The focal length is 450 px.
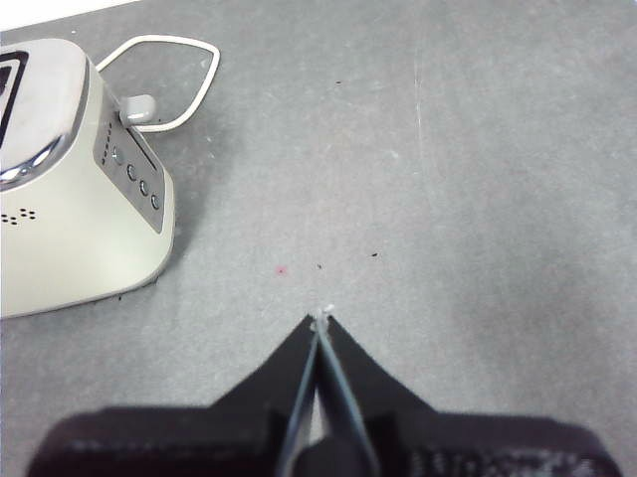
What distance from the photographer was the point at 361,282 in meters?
0.406

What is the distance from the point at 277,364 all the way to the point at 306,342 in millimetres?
13

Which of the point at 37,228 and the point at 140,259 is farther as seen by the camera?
the point at 140,259

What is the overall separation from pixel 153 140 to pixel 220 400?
1.668 ft

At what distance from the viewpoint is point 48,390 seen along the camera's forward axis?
15.56 inches

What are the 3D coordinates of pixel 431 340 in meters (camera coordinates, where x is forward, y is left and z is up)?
(0.372, -0.087, -0.086)

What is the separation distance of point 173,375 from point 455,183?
1.039 feet

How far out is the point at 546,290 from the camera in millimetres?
379

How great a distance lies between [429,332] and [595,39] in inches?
16.02

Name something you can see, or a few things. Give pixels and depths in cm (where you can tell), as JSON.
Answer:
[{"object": "button", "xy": [137, 108], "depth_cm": 36.0}, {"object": "white cord", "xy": [211, 74]}]

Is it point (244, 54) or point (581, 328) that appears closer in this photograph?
point (581, 328)

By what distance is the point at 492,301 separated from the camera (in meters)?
0.381

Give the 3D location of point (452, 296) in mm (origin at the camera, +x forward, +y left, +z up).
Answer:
(388, -109, -52)

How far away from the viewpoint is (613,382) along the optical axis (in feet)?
1.109

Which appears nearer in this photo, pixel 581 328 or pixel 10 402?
pixel 581 328

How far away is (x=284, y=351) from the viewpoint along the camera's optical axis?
0.103 metres

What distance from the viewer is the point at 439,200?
0.438 meters

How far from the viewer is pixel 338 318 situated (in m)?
0.392
